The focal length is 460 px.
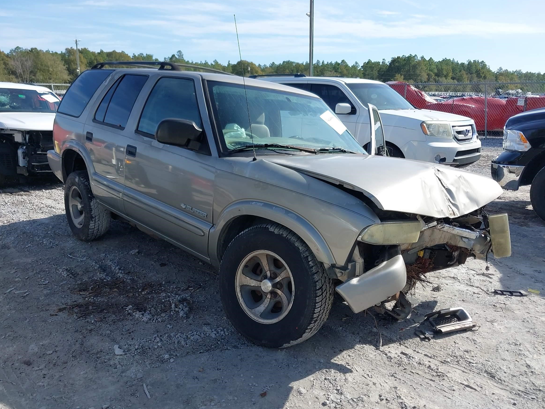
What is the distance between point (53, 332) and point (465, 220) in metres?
3.20

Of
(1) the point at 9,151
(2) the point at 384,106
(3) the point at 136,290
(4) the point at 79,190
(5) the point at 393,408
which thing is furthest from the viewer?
(2) the point at 384,106

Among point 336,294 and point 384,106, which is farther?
point 384,106

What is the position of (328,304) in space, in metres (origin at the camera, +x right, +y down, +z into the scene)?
(0.36, 0.64, 2.94)

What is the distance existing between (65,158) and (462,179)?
4.44 m

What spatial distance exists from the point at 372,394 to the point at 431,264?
46.5 inches

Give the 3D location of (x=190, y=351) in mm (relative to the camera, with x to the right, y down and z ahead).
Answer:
(-568, 1019, 3173)

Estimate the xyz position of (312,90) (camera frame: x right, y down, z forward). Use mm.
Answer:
(778, -2206, 8962)

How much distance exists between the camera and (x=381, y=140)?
6.47m

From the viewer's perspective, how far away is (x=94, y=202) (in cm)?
507

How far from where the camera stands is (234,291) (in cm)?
324

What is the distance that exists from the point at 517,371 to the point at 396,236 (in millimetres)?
1258

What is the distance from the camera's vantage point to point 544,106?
17033 millimetres

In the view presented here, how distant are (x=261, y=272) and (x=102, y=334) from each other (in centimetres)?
126

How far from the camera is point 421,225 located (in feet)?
9.73

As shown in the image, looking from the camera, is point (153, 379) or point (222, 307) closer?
point (153, 379)

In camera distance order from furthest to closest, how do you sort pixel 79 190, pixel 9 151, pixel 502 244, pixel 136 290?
pixel 9 151 > pixel 79 190 > pixel 136 290 > pixel 502 244

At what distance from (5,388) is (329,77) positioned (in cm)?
775

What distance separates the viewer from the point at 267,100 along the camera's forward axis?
4135 mm

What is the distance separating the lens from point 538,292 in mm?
4286

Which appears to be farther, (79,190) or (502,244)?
(79,190)

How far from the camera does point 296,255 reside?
2.90 meters

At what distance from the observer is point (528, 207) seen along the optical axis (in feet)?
24.8
